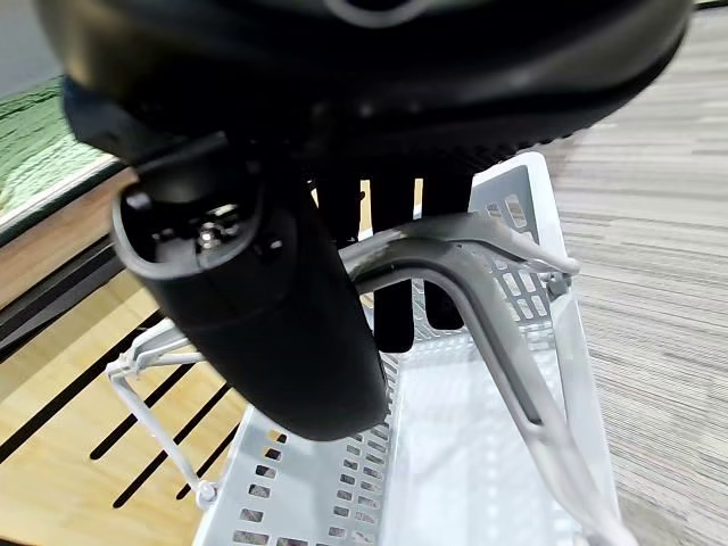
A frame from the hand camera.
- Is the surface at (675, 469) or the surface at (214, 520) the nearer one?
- Looks like the surface at (214, 520).
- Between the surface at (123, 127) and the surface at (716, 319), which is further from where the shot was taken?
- It would be the surface at (716, 319).
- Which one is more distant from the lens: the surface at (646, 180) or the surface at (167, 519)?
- The surface at (646, 180) is more distant.
